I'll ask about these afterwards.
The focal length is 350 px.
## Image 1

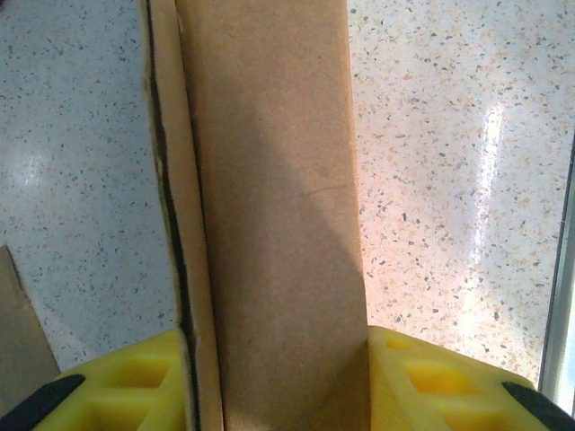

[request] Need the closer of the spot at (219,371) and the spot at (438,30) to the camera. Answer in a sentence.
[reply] The spot at (219,371) is closer to the camera.
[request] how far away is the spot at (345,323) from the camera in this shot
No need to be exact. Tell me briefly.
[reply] Estimated at 3in.
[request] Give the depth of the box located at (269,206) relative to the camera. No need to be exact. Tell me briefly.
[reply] Maybe 3in.
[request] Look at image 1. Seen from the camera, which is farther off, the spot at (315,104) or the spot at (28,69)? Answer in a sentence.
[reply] It's the spot at (28,69).
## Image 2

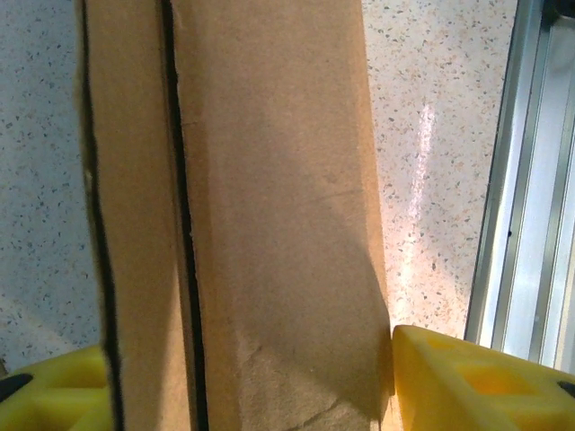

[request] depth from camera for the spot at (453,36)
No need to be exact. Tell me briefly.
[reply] About 10in.
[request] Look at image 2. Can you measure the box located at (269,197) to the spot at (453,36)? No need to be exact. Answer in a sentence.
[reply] The distance is about 10in.
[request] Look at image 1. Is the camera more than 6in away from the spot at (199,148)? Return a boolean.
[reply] false
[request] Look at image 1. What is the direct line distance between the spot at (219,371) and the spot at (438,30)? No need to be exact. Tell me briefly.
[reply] Approximately 10in.
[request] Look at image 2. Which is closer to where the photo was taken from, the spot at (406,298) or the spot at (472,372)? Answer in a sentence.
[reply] The spot at (472,372) is closer to the camera.
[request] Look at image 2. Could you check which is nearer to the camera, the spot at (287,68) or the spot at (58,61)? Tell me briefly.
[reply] the spot at (287,68)
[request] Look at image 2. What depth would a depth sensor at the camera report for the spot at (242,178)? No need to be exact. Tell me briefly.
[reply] Roughly 3in.
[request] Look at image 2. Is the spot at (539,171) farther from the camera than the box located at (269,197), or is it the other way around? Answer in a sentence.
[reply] I think the spot at (539,171).
